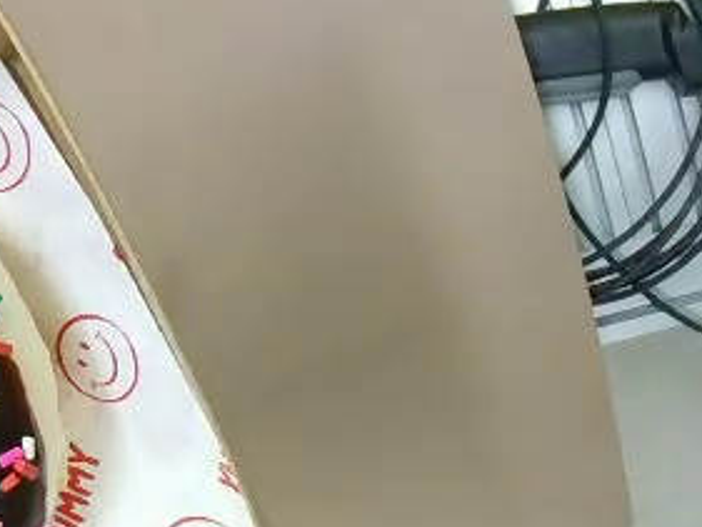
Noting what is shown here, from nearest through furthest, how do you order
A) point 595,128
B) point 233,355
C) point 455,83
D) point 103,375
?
point 103,375 → point 455,83 → point 233,355 → point 595,128

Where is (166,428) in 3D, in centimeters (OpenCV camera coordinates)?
(-3.2, 2.8, 15.1)

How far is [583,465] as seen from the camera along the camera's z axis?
1.355ft

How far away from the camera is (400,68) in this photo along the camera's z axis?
1.269ft

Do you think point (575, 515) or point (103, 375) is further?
point (575, 515)

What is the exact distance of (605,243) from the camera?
0.513 metres

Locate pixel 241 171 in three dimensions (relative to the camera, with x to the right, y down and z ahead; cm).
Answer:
(-4.9, -4.2, 40.3)

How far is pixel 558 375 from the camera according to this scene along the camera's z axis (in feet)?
1.331

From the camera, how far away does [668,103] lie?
0.489 meters

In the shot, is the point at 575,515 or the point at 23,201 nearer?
the point at 23,201

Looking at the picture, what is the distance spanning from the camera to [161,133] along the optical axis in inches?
15.86

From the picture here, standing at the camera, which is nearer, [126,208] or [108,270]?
[108,270]

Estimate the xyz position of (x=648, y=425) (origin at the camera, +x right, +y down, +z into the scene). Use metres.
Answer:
(0.447, 0.234, 1.290)

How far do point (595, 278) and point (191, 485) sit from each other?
1.275 feet

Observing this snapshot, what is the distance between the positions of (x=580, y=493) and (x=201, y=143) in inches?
9.52

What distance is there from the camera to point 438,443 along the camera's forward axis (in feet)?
1.372

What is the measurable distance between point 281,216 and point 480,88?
105 mm

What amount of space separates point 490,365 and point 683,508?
1061 millimetres

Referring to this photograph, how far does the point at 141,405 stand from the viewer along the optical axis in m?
0.152

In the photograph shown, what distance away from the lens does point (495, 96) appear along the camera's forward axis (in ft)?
1.262

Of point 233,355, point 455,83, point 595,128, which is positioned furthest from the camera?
point 595,128

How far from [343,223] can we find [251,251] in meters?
0.044

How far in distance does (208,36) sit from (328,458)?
8.03 inches
